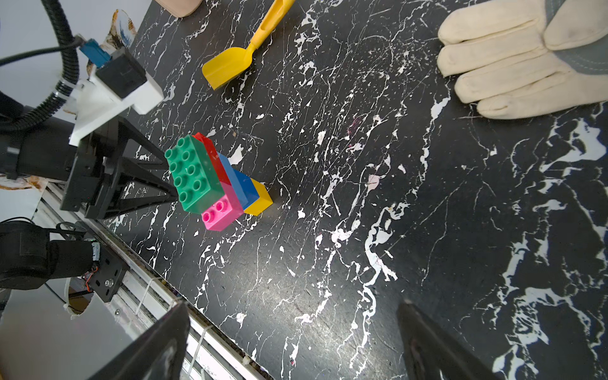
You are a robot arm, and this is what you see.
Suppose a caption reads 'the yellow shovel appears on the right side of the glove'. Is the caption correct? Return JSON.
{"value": "no"}
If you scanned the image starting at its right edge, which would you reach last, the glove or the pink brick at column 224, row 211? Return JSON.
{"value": "the pink brick"}
